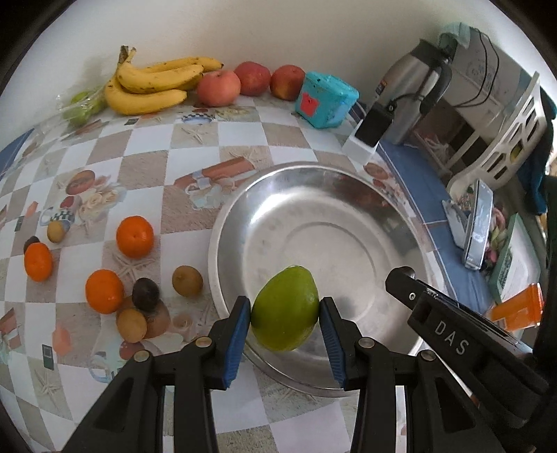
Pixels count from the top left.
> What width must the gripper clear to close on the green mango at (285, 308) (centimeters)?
3.7 cm
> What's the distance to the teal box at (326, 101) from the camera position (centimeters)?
27.9 cm
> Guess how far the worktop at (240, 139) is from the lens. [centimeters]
26.3 cm
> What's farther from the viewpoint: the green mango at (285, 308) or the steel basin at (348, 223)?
the steel basin
